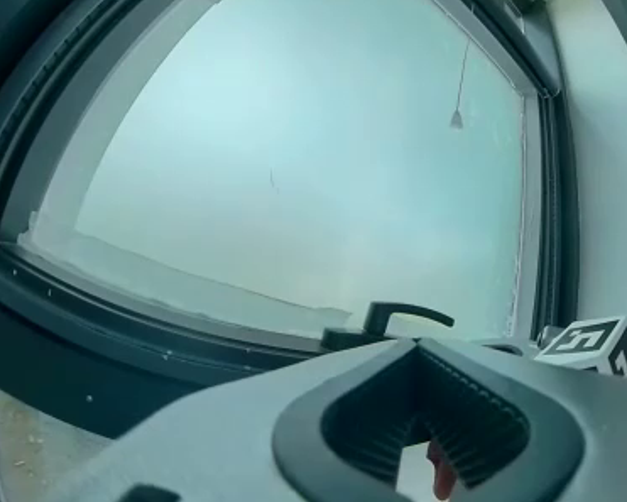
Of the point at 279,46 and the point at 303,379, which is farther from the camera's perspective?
the point at 279,46

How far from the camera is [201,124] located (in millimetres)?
270

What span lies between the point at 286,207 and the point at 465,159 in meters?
0.347

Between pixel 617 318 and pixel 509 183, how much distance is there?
46.2cm

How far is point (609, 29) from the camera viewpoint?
0.851ft

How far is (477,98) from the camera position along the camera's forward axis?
0.423m

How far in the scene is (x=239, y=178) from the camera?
0.931 ft

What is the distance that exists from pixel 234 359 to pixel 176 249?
12.2 cm

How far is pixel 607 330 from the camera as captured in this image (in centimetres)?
10.3

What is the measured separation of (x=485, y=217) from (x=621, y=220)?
34.4 cm

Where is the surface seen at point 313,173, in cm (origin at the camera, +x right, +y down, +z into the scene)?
(-0.3, -9.3, 30.9)

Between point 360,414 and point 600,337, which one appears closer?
point 360,414

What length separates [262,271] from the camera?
290 mm

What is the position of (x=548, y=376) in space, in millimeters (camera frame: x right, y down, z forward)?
(68, 44, 55)

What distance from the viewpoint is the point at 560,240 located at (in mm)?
386

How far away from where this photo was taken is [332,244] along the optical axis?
314 mm

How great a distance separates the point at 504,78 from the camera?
0.474m

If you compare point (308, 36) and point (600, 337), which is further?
point (308, 36)

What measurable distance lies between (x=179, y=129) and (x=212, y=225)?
108 mm

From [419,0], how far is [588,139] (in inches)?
22.66

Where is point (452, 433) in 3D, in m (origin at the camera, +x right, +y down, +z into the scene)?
(0.047, 0.074, 0.080)

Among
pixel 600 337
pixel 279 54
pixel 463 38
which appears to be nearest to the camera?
pixel 600 337

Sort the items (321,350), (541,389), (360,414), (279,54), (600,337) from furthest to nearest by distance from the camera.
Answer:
(279,54)
(321,350)
(600,337)
(360,414)
(541,389)
